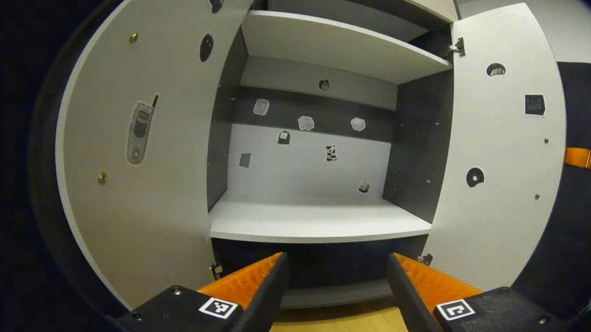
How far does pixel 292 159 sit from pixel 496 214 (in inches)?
20.38

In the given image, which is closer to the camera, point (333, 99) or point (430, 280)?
point (430, 280)

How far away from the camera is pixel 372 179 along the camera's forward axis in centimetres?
63.4

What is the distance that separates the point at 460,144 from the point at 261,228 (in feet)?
1.38

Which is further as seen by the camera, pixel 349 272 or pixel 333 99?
pixel 333 99

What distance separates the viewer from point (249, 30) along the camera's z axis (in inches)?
14.47

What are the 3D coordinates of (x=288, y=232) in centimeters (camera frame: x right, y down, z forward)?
(-1.5, 12.5, 33.6)

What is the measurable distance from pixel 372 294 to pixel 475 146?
42.3cm

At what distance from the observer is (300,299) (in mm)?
365

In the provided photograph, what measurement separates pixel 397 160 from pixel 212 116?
0.51 m

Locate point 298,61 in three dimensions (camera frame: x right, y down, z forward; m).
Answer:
(-0.005, -0.343, 0.544)

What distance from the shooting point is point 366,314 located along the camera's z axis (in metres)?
0.41

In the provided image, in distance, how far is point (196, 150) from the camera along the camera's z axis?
253 millimetres

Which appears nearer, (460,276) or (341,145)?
(460,276)

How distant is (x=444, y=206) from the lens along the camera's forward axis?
342mm

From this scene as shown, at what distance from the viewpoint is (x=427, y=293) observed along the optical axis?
7.6 centimetres

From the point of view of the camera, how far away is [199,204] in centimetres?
26.7

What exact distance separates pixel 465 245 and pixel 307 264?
0.39m

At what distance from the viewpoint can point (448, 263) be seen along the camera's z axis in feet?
0.95

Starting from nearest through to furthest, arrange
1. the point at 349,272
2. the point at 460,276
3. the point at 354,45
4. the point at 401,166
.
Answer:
1. the point at 460,276
2. the point at 354,45
3. the point at 349,272
4. the point at 401,166

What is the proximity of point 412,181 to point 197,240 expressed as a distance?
0.51 meters

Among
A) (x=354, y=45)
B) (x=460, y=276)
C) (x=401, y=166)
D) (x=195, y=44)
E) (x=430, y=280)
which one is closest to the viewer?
(x=430, y=280)

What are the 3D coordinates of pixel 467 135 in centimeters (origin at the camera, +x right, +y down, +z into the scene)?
(32.7, -6.9, 30.3)
